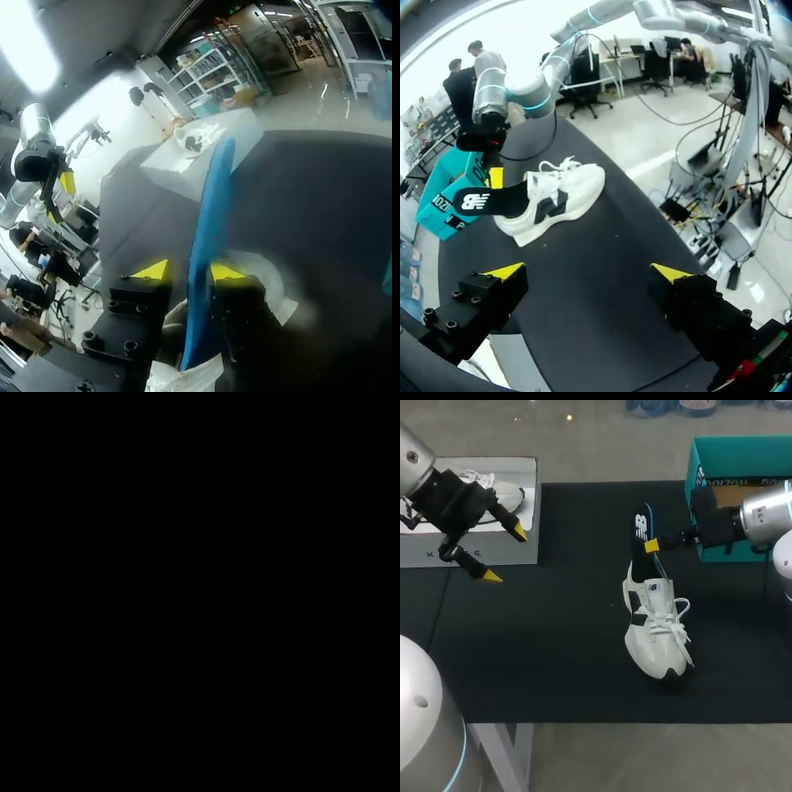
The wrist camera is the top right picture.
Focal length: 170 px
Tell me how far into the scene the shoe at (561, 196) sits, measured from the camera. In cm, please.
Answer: Approximately 37.4cm.
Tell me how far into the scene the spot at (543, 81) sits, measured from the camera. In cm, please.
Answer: Approximately 36.1cm.
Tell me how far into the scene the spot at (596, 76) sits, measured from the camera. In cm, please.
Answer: Approximately 196.7cm.
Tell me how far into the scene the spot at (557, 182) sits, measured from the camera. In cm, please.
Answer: Approximately 37.4cm.
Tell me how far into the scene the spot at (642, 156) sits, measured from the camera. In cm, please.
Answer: Approximately 166.7cm.
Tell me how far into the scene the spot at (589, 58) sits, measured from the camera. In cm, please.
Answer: Approximately 167.0cm.
